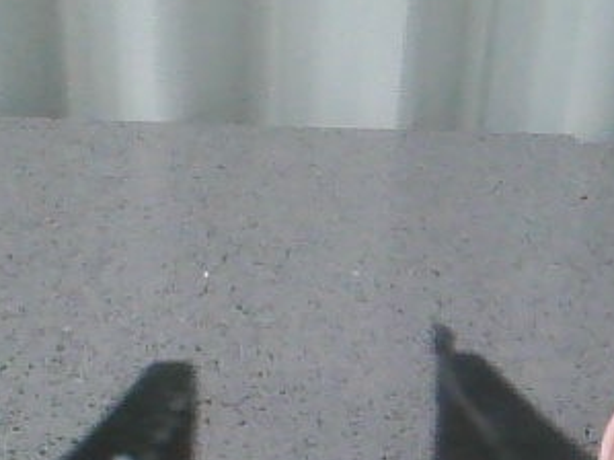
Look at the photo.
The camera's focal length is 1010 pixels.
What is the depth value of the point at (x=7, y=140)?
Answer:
around 63.2 cm
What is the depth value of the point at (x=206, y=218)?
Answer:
around 54.6 cm
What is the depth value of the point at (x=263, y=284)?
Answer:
around 48.4 cm
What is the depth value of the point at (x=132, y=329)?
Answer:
around 44.5 cm
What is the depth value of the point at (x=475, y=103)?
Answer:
around 70.2 cm
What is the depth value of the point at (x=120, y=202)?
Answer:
around 56.0 cm
